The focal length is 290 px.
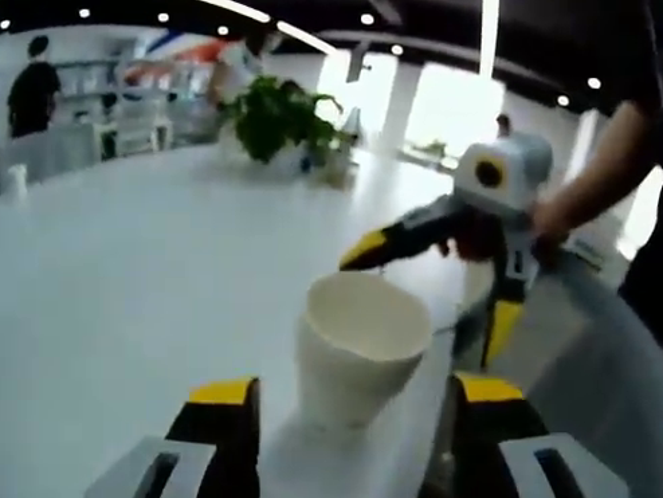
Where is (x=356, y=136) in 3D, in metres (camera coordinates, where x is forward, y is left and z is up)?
(2.290, -0.202, 0.957)

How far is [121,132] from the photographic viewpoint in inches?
78.77

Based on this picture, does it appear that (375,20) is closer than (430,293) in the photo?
No

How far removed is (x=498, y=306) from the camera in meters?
0.18

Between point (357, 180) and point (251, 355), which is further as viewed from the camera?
point (357, 180)

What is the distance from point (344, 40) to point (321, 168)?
5377 mm

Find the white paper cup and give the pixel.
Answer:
(361, 346)

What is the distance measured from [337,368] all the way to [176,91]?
5378 mm

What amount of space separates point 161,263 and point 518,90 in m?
5.85

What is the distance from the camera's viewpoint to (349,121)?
228.4cm

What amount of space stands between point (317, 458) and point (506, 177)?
25.4 cm

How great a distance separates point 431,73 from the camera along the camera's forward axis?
14.494 feet

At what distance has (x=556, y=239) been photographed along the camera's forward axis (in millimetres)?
230

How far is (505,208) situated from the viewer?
0.650 ft

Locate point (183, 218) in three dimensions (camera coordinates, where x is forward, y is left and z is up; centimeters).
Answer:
(47.4, 27.3, 5.8)

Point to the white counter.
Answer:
[91, 317]

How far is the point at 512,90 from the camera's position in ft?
12.79

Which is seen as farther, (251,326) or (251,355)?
(251,326)

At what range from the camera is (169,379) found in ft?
0.64
